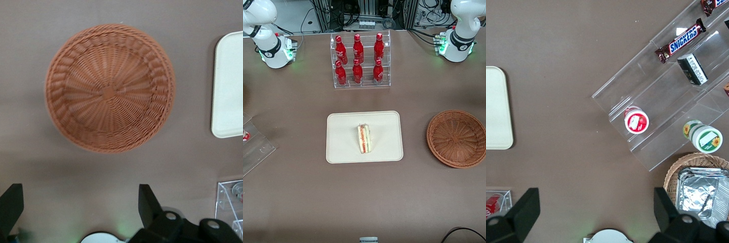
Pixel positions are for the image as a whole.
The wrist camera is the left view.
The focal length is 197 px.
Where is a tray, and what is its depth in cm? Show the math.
Location: (237, 86)
Opposite edges: (234, 32), (234, 136)
Apparent size = 136 - 32 = 104 px
Actual size: about 26.6 cm
Depth = focal length * actual size / apparent size = 197 * 26.6 / 104 = 50.4 cm
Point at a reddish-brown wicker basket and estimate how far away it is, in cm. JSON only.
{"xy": [110, 88], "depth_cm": 47.5}
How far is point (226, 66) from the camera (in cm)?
47.3
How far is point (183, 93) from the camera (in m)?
0.499
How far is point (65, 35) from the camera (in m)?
0.445
